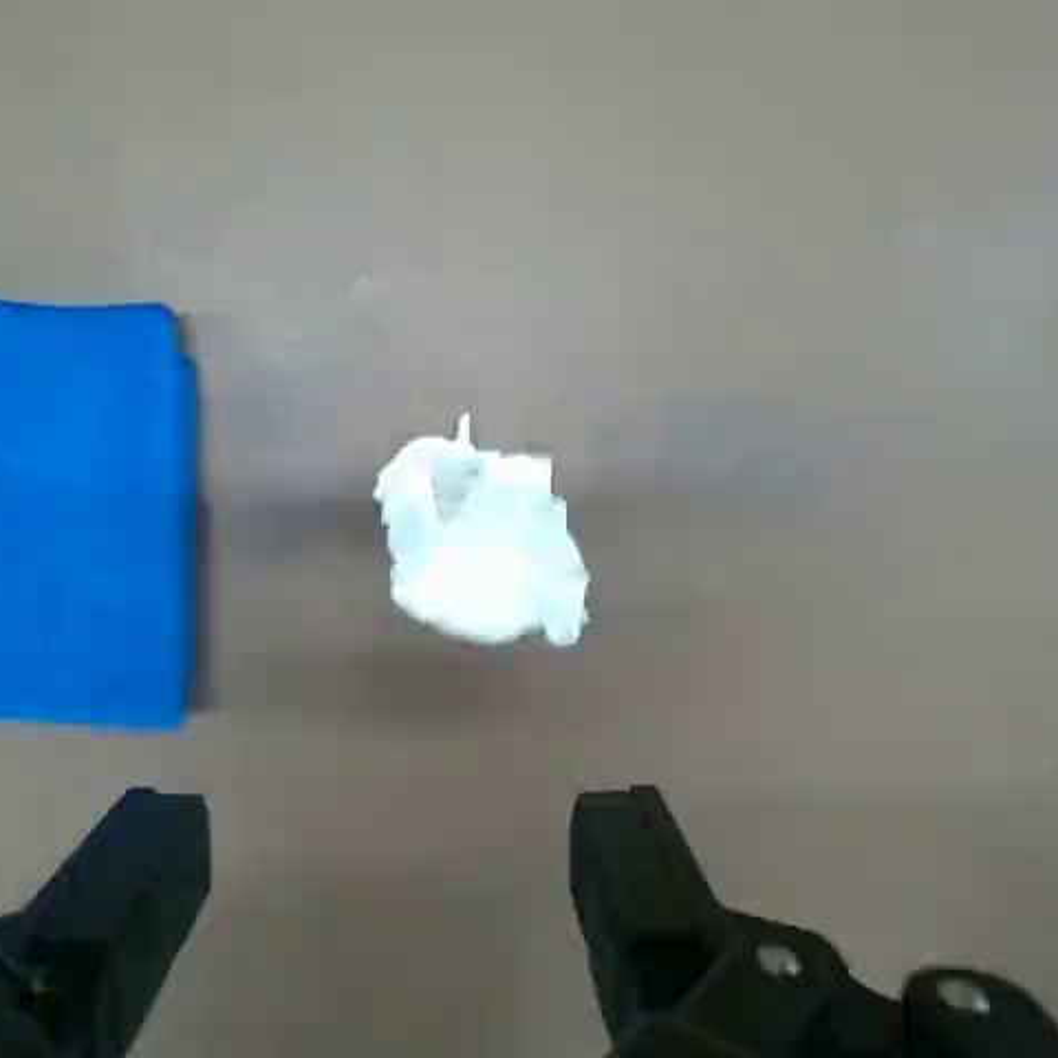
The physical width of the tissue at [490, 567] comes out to 3.1 inches.
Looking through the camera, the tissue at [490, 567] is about 14.4 inches away.
